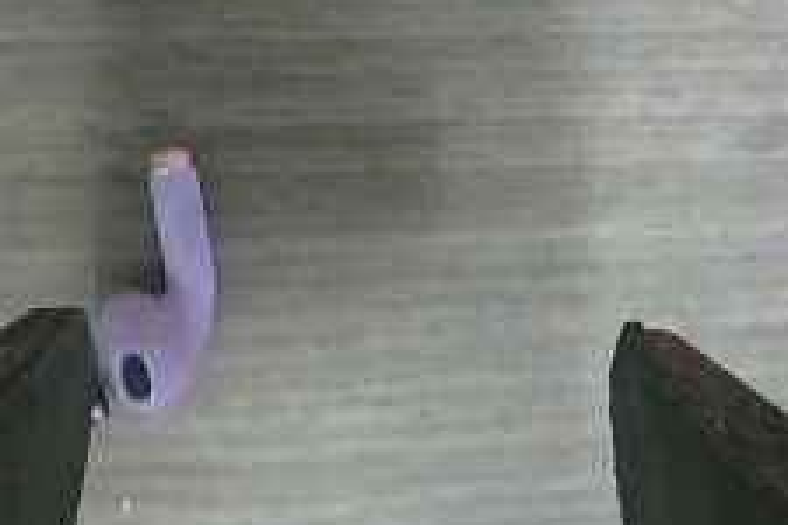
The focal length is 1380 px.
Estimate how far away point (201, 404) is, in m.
0.187
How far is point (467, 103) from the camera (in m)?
0.179
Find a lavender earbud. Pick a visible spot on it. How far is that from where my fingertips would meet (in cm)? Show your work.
Where the fingertips would meet: pixel (344, 344), depth ≈ 14.9 cm
Lavender earbud: pixel (148, 330), depth ≈ 17.3 cm
Ahead = object depth - fingertip depth = 17.3 - 14.9 = 2.4 cm
Right of the fingertips ≈ -2.5 cm
Down from the fingertips ≈ 0.1 cm
Distance = √(ahead² + right² + down²) = √(2.4² + (-2.5)² + 0.1²) = 3.5 cm
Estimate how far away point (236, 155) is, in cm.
17.7
